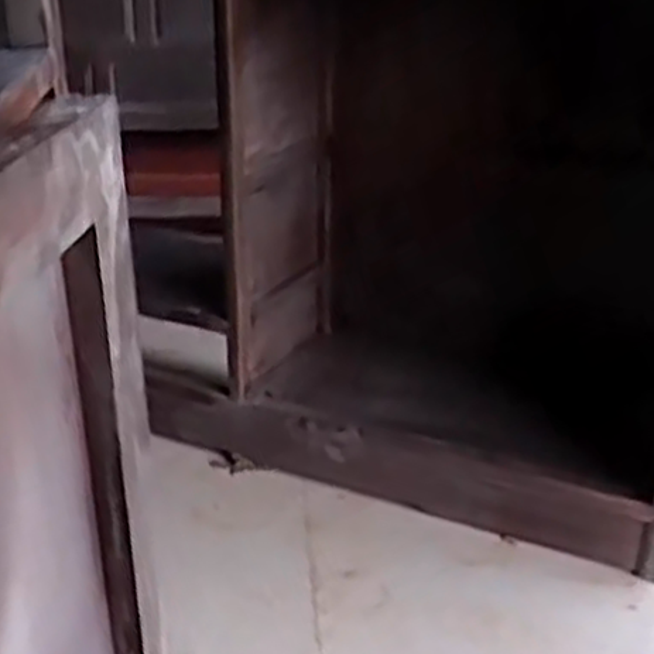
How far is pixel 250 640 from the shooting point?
1.32m

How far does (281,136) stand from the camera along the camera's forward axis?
65.78 inches

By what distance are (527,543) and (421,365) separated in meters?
0.44

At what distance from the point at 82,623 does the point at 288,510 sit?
1.12 metres

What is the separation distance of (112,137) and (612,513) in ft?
3.86

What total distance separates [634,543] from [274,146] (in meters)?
0.82

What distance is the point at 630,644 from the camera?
53.15 inches

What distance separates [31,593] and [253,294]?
1.24m

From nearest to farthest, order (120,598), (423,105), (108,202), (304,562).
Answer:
1. (108,202)
2. (120,598)
3. (304,562)
4. (423,105)

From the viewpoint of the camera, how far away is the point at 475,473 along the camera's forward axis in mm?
1526

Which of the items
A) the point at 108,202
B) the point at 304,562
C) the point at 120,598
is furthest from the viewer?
the point at 304,562

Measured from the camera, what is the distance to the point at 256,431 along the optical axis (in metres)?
1.70

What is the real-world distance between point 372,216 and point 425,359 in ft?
0.91

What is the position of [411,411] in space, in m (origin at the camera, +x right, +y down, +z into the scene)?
(0.129, 0.130, 1.543)

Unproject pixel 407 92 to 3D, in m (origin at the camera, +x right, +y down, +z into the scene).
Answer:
(0.129, -0.381, 1.697)

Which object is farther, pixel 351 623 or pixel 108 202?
pixel 351 623

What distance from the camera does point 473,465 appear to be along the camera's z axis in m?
1.53

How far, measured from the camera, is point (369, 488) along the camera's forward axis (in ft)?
5.33

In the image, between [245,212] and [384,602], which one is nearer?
[384,602]

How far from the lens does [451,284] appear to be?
179.4 cm

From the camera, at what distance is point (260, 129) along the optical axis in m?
1.58

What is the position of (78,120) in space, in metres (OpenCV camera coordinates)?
(-0.103, -0.085, 0.415)

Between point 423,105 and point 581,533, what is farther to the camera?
point 423,105
